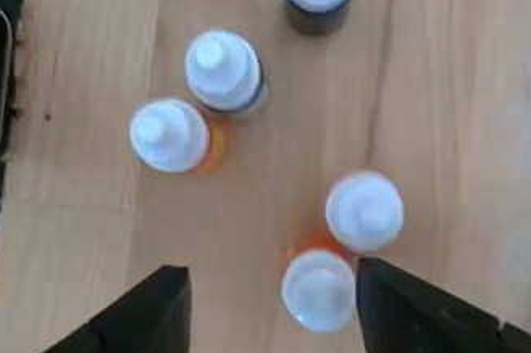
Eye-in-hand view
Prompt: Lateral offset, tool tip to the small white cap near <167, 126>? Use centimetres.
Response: Left by 2.3 cm.

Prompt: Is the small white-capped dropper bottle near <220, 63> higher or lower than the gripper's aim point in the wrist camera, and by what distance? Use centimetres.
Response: Up by 4.1 cm.

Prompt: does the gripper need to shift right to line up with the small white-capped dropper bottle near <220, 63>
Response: No.

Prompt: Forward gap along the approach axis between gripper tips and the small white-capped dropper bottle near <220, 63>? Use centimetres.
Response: 2.0 cm.

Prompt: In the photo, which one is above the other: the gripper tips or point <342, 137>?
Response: Point <342, 137>.

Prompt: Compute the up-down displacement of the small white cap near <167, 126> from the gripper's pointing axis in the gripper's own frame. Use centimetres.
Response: Up by 2.8 cm.

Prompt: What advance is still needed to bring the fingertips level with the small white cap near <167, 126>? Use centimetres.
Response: 1.6 cm.

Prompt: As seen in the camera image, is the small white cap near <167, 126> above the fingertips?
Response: Yes.

